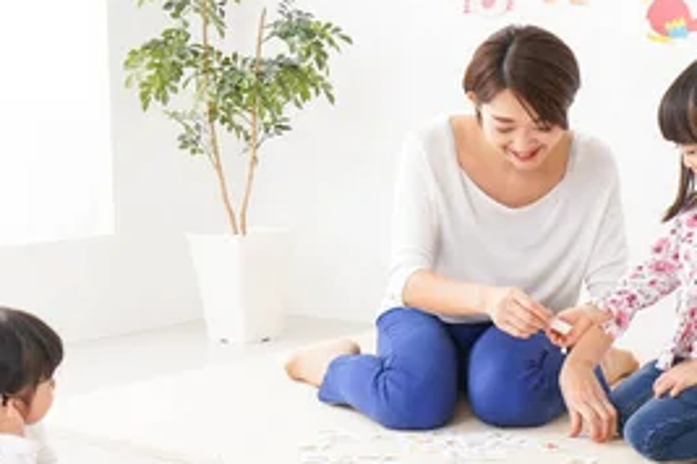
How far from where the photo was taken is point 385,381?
316 centimetres

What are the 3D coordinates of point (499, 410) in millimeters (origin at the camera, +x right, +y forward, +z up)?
(282, 3111, -333)

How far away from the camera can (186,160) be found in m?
4.79

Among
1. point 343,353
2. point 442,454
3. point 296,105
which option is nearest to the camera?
point 442,454

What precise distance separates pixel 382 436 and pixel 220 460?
336 millimetres

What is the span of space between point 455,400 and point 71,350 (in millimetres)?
1478

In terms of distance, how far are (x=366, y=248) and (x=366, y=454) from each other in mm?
1762

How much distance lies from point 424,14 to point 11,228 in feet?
4.37

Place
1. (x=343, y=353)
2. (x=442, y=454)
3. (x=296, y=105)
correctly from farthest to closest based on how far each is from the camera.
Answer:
(x=296, y=105) > (x=343, y=353) > (x=442, y=454)

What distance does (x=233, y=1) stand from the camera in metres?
4.49

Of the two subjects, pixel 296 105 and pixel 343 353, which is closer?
pixel 343 353

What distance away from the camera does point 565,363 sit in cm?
302

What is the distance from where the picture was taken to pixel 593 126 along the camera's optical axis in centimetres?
415

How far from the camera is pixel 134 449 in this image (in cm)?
308

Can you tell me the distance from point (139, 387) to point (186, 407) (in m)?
0.27

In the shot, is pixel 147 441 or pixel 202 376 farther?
pixel 202 376

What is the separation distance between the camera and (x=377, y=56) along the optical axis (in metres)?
4.55

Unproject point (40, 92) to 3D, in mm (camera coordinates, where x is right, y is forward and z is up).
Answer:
(-886, 4646, 401)

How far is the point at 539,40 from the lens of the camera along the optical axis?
2948mm

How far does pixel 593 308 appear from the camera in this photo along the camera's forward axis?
9.70 ft

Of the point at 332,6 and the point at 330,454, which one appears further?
the point at 332,6

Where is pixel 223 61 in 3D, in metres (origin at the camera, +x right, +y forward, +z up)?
(-0.34, 4.40, 0.46)

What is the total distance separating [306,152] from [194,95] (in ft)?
1.25
